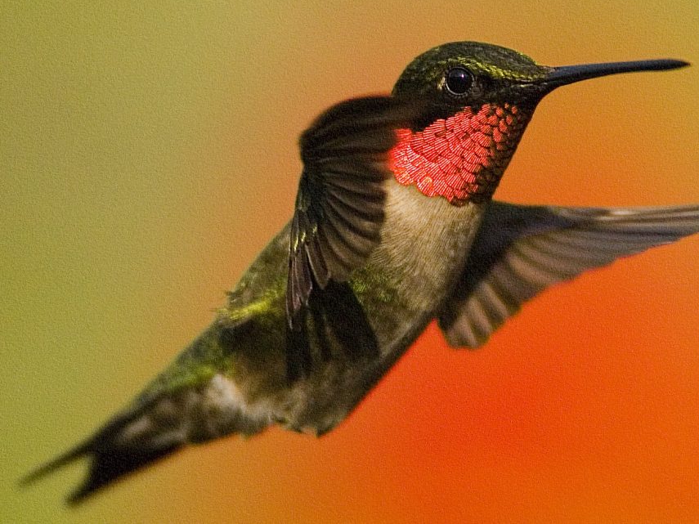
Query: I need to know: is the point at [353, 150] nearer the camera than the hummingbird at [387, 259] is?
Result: Yes.
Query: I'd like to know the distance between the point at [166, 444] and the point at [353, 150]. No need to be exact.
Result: About 2 inches.
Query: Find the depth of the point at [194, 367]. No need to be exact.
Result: About 7 inches.
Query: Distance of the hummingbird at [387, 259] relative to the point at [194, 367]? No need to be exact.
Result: About 1 inch.
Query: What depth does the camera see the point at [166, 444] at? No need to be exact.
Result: About 7 inches.
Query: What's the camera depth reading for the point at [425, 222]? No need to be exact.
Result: About 6 inches.
